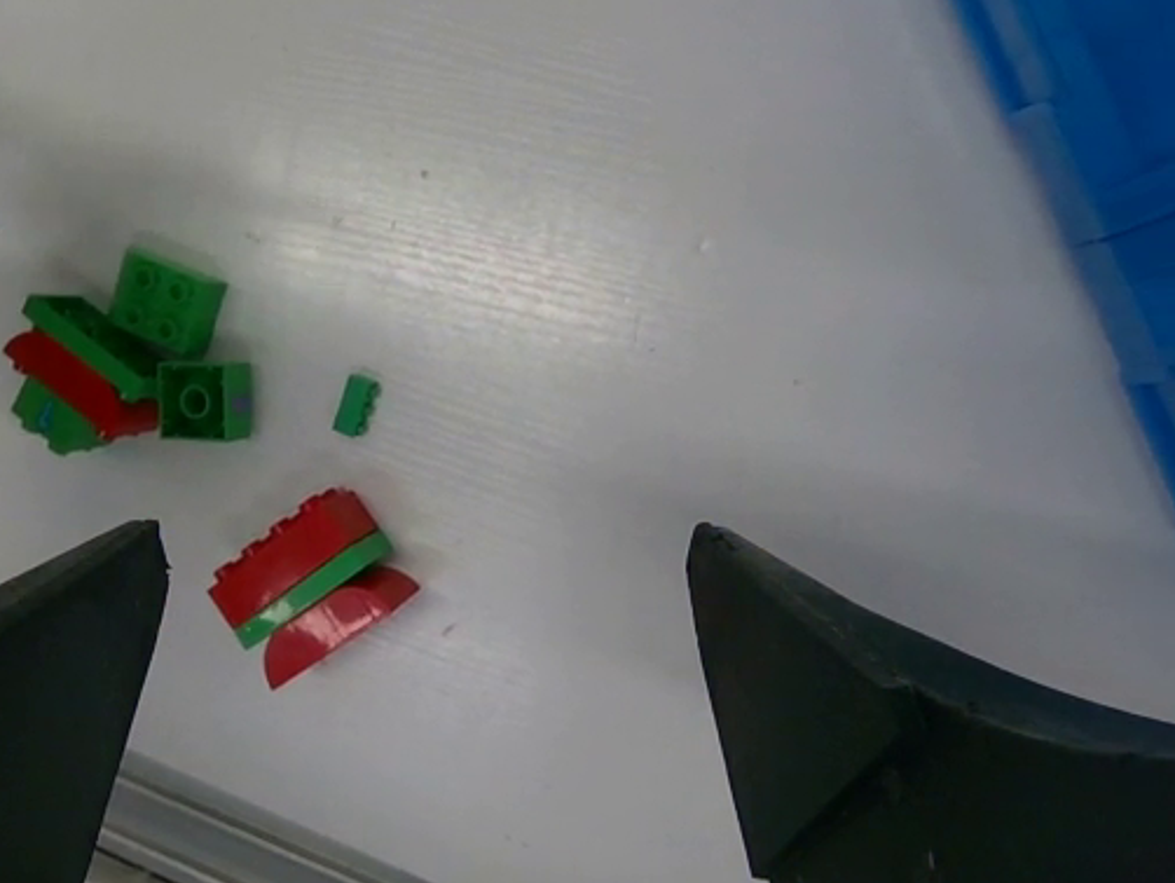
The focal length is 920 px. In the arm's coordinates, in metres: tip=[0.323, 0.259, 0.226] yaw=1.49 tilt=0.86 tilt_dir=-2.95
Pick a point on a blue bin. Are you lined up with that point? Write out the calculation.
Blue bin: pixel (1089, 106)
Going straight down, the gripper lands at: (611, 451)
Gap right in the picture ≈ 0.136 m
Gap up in the picture ≈ 0.101 m
Picture right, in the arm's axes = (cos(yaw), sin(yaw)) = (cos(1.49), sin(1.49)) = (0.081, 0.997)
Picture up, in the arm's axes = (-sin(yaw), cos(yaw)) = (-0.997, 0.081)
Move = gap right × picture right + gap up × picture up = 0.136 × (0.081, 0.997) + 0.101 × (-0.997, 0.081) = (-0.090, 0.144) m
Goal = tip + move = (0.323, 0.259) + (-0.090, 0.144) = (0.233, 0.403) m
Length of the move = √((-0.090)² + 0.144²) = 0.170 m
Lined up (within 0.02 m)? 0.170 ≥ 0.02, so no
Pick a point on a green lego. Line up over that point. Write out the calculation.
Green lego: pixel (165, 300)
Going straight down, the gripper lands at: (611, 451)
Gap right in the picture ≈ -0.175 m
Gap up in the picture ≈ 0.058 m
Picture right, in the arm's axes = (cos(yaw), sin(yaw)) = (cos(1.49), sin(1.49)) = (0.081, 0.997)
Picture up, in the arm's axes = (-sin(yaw), cos(yaw)) = (-0.997, 0.081)
Move = gap right × picture right + gap up × picture up = -0.175 × (0.081, 0.997) + 0.058 × (-0.997, 0.081) = (-0.072, -0.170) m
Goal = tip + move = (0.323, 0.259) + (-0.072, -0.170) = (0.251, 0.089) m
Length of the move = √((-0.072)² + (-0.170)²) = 0.185 m
Lined up already (within 0.02 m)? 0.185 ≥ 0.02, so no
